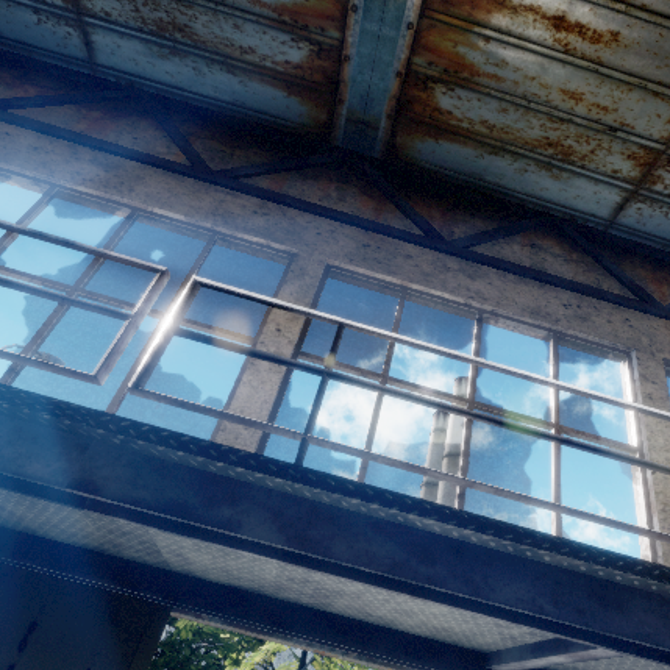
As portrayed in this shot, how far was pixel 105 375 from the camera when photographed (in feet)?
5.91

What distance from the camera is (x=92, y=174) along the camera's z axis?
6109mm

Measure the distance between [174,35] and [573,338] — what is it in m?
6.04

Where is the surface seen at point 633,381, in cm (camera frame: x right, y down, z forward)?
(340, 54, 541)

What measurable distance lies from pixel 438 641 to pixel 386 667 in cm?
215

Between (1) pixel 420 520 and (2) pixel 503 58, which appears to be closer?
(1) pixel 420 520

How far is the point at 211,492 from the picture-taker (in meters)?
1.66

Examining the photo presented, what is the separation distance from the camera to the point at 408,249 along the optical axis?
20.0ft

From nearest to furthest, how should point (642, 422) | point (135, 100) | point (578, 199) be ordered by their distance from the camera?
point (642, 422), point (578, 199), point (135, 100)

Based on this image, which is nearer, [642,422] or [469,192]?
[642,422]

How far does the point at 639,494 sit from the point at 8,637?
5434 millimetres

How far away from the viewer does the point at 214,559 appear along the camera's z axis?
2752 mm

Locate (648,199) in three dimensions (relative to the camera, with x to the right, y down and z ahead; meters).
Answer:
(4.09, -1.74, 6.34)

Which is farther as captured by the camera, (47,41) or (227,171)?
(47,41)

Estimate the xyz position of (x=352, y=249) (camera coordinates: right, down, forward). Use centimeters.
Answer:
(23, -99, 597)

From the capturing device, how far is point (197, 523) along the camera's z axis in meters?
1.60

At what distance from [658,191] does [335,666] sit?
1690 cm

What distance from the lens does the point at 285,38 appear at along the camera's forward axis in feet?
20.4

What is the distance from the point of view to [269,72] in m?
6.57

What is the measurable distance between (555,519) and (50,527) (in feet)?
12.9

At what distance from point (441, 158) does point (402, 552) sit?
6139mm

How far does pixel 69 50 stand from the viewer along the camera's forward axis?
703cm

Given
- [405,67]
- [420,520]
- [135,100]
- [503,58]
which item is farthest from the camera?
[135,100]
